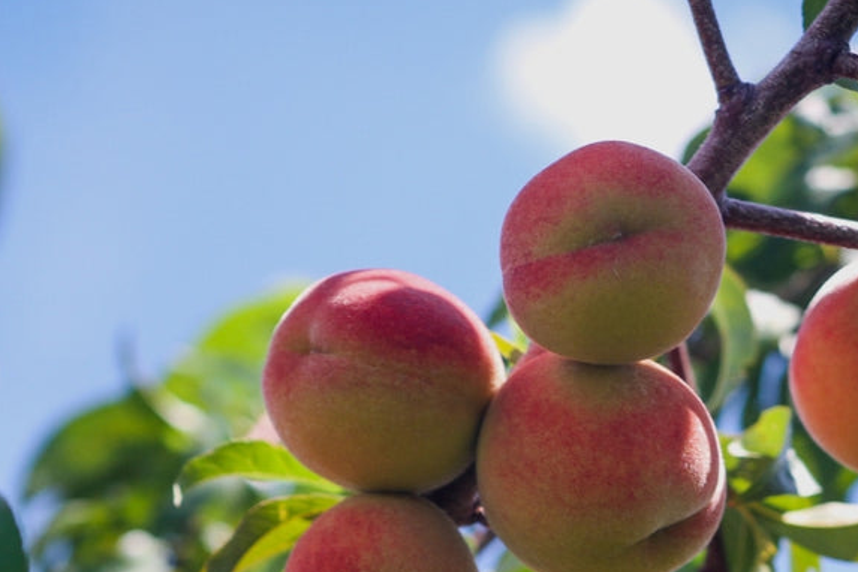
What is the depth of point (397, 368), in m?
0.765
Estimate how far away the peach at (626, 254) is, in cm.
73.5
